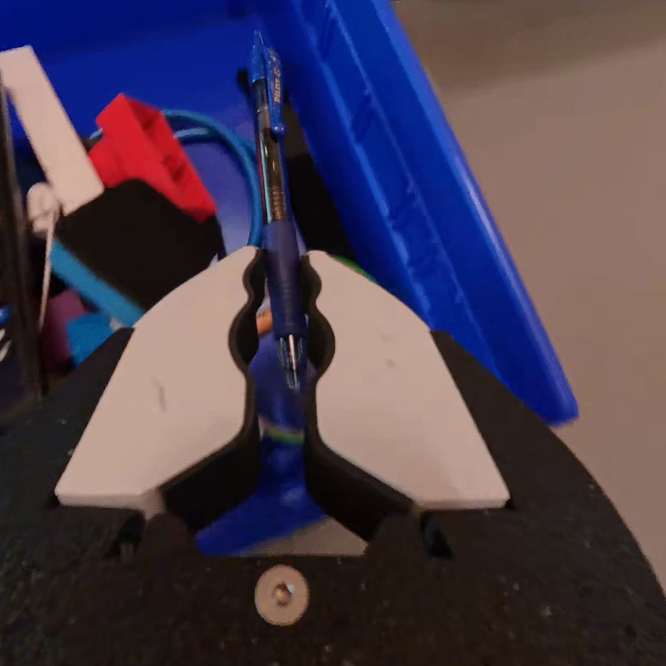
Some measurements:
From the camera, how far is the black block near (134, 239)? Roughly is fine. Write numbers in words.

Sixteen centimetres

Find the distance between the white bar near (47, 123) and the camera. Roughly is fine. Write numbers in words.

Nineteen centimetres

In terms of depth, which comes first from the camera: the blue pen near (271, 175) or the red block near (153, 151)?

The blue pen

